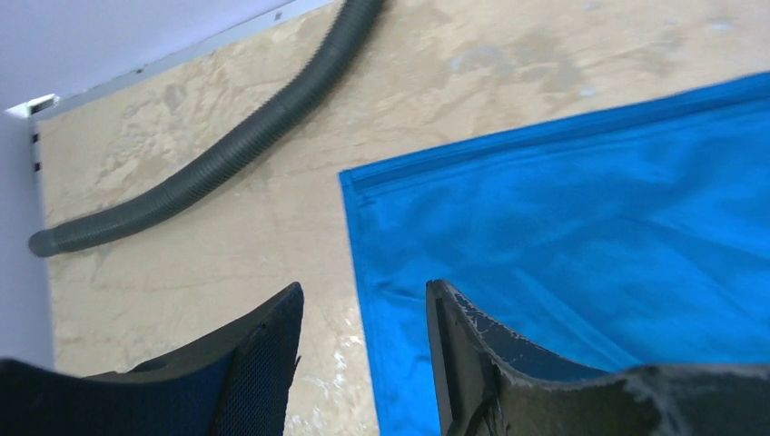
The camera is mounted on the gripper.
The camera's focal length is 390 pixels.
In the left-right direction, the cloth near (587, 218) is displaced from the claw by 12 cm to the right.
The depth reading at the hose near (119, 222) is 29 cm.
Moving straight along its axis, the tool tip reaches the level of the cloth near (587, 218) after 7 cm.
